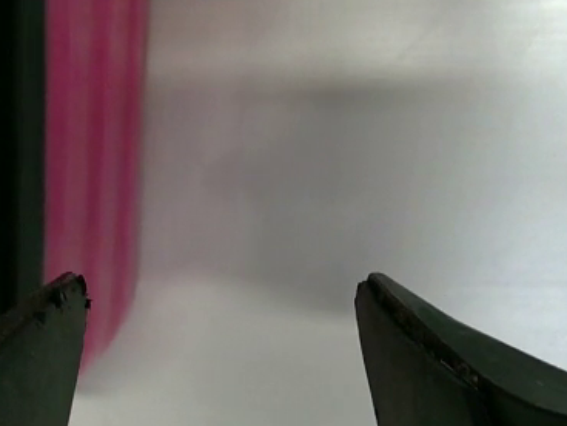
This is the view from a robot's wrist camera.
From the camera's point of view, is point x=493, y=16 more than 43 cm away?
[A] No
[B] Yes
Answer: A
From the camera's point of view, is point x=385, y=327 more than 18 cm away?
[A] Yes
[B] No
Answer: B
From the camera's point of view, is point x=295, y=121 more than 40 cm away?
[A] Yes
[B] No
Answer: B
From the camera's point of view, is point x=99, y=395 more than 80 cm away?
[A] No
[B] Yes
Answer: A
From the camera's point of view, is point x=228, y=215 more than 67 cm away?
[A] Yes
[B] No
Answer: B
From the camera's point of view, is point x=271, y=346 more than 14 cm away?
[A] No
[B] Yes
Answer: B
